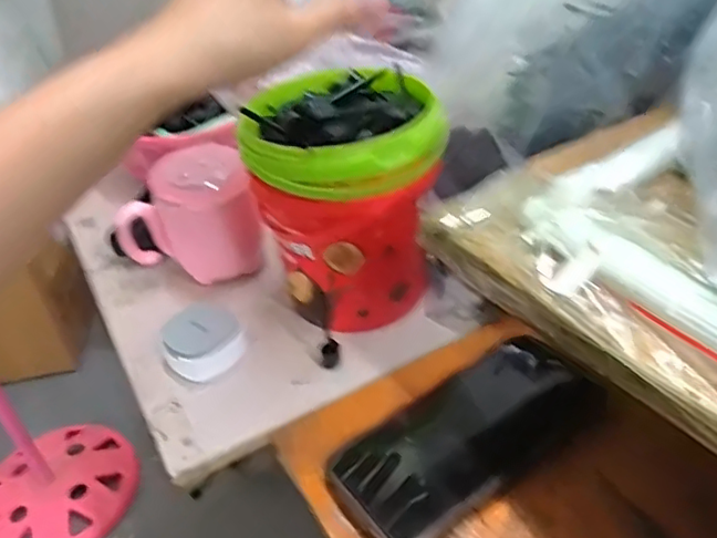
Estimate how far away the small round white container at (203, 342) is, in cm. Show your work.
Opposite edges: (160, 342), (246, 342)
Actual size: about 6.2 cm
Size in pixels = 246 - 160 = 86 px
Focal length: about 670 px
Distance = focal length * actual size / size in pixels = 670 * 6.2 / 86 = 48.3 cm
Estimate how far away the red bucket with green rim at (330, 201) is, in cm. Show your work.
Opposite edges: (342, 68), (342, 332)
Actual size: about 18.6 cm
Size in pixels = 332 - 68 = 264 px
Distance = focal length * actual size / size in pixels = 670 * 18.6 / 264 = 47.2 cm
